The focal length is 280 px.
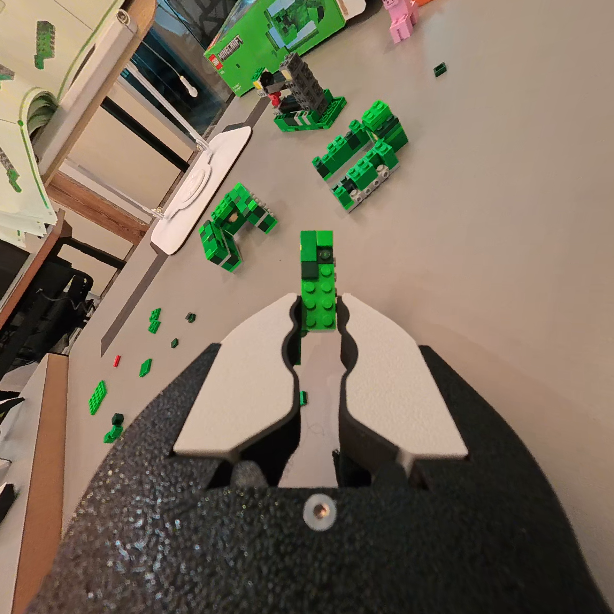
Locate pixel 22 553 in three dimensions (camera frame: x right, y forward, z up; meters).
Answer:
(-0.261, 0.261, -0.228)

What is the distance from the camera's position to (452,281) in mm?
143

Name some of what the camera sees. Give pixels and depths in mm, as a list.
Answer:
- green zigzag sub-build [236, 225]: 306 mm
- instruction booklet [11, 127]: 289 mm
- grey table [507, 290]: 125 mm
- green set box [272, 37]: 412 mm
- long green plate assembly [318, 272]: 137 mm

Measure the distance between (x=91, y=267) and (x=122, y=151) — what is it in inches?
51.40

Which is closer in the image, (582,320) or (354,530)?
(354,530)

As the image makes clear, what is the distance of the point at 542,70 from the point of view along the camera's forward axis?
0.16 m

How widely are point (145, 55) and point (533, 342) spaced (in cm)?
417.9

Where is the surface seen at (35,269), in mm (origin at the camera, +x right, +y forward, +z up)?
(-1219, 1322, 163)

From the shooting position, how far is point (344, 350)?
102 millimetres

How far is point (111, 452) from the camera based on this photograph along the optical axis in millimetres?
63

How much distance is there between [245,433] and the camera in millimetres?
66

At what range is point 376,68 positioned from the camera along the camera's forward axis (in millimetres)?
279

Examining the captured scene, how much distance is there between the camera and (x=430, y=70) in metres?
0.23

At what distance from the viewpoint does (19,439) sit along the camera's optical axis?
0.42 m

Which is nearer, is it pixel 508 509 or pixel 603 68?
pixel 508 509

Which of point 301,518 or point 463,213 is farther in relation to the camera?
point 463,213

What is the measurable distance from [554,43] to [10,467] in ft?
2.29

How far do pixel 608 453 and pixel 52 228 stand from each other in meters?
1.86
